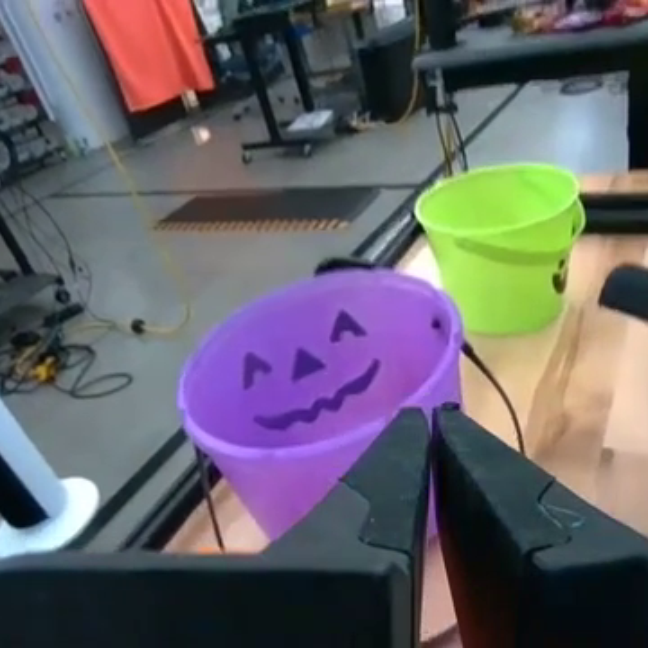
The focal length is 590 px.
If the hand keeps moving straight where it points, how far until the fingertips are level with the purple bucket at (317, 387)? approx. 31.1 cm
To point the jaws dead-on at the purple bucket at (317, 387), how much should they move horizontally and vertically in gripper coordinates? left: 5.6 cm and down: 14.0 cm
